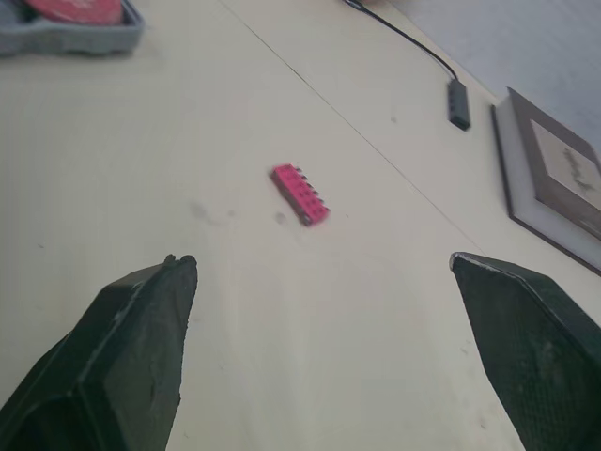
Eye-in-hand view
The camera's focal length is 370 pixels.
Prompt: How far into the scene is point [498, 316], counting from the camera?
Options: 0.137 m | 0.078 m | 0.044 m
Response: 0.078 m

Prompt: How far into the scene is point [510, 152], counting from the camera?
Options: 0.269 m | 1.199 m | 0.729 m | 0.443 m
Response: 0.443 m

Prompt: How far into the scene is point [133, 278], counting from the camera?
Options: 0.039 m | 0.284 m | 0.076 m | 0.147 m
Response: 0.076 m

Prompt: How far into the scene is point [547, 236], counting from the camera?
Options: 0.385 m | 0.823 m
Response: 0.385 m

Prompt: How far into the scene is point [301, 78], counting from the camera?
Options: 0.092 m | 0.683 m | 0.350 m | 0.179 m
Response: 0.350 m

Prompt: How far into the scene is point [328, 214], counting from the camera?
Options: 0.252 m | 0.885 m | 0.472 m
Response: 0.252 m

